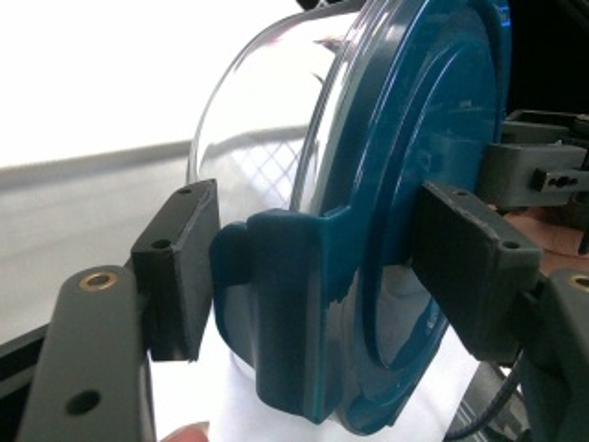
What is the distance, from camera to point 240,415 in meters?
0.334

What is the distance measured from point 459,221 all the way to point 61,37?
1.710ft

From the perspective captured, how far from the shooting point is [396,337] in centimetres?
13.8

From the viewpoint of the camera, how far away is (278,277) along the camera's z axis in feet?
0.292

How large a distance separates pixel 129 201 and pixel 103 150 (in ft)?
0.208

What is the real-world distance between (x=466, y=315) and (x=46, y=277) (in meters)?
0.304

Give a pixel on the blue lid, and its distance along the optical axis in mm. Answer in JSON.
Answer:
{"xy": [416, 174], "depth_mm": 109}

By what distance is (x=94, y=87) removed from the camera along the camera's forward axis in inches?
17.25

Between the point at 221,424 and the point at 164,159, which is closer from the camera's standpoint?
the point at 221,424

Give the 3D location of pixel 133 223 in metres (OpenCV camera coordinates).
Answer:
(-0.146, 0.003, 0.361)

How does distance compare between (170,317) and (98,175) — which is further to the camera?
(98,175)

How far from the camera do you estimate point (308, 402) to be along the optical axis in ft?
0.310

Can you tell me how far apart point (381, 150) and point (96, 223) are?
314 millimetres

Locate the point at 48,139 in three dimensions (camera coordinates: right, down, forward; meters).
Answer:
(-0.225, -0.075, 0.363)

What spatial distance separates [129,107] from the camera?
1.472 ft

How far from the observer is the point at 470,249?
8.8 cm

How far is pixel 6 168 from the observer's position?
323 millimetres
